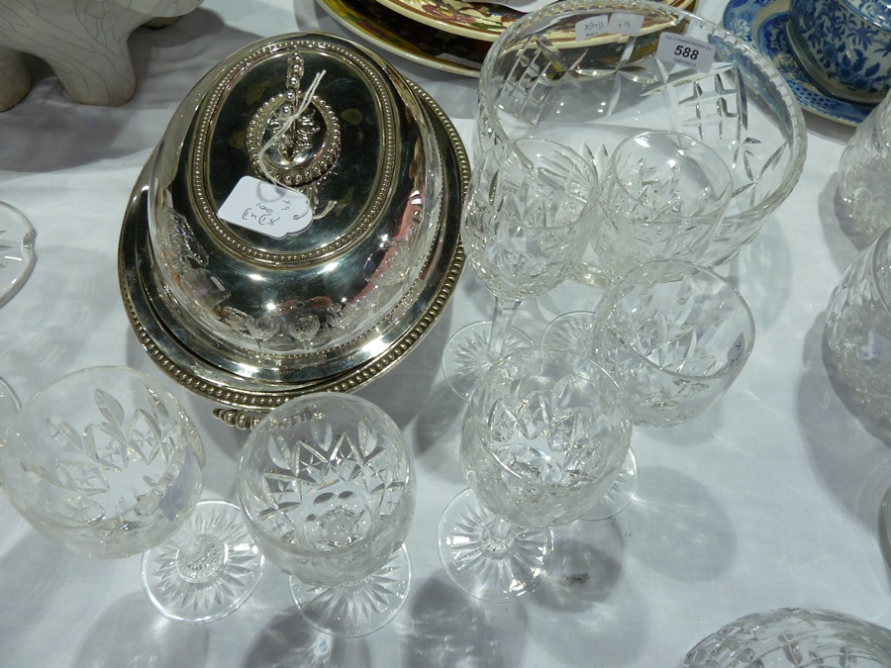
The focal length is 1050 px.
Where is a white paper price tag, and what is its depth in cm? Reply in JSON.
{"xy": [266, 208], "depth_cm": 58.2}
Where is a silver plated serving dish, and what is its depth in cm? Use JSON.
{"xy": [330, 211], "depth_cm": 58.6}
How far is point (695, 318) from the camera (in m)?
0.578
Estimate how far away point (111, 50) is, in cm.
67.6
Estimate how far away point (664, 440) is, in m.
0.608
